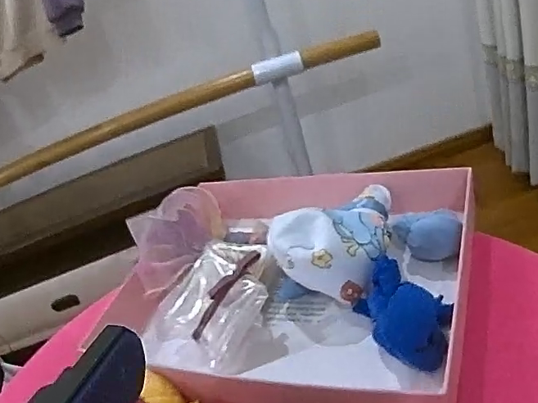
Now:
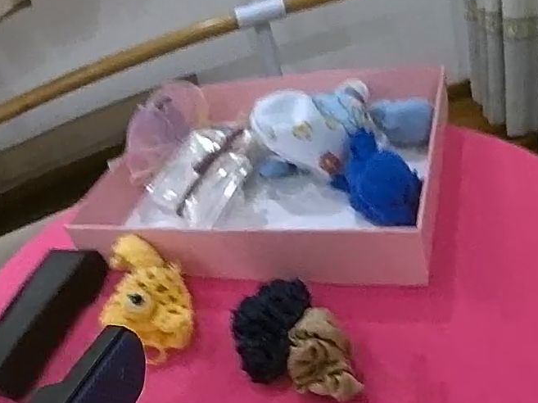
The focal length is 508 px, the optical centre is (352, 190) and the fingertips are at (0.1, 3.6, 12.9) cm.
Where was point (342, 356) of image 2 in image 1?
out of view
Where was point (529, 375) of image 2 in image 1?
out of view
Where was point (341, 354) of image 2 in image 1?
out of view
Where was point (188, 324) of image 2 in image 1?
out of view
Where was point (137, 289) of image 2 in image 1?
out of view
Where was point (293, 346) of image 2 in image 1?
out of view
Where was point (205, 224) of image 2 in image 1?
[223, 355]
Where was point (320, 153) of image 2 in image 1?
[341, 283]
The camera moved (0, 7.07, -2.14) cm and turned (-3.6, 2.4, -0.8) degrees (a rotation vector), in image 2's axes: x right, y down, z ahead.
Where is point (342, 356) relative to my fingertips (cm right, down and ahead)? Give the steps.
Same point in image 1: out of view, so can't triangulate
Estimated depth ≈ 25.7 cm
Right of the camera ≈ -0.5 cm
Down from the camera ≈ 8.8 cm
From the fingertips = (right, down, depth) - fingertips = (-0.5, 8.8, 25.7) - (0.1, 3.6, 12.9) = (-0.6, 5.2, 12.8) cm
Would closing now pinch that exact spot? no
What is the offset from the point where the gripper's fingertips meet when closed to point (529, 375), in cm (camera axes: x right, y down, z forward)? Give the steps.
Same point in image 1: out of view, so can't triangulate
Estimated depth ≈ 24.4 cm
Right of the camera ≈ 9.4 cm
Down from the camera ≈ 9.8 cm
From the fingertips = (right, down, depth) - fingertips = (9.4, 9.8, 24.4) - (0.1, 3.6, 12.9) = (9.3, 6.2, 11.5) cm
Would closing now pinch that exact spot? no
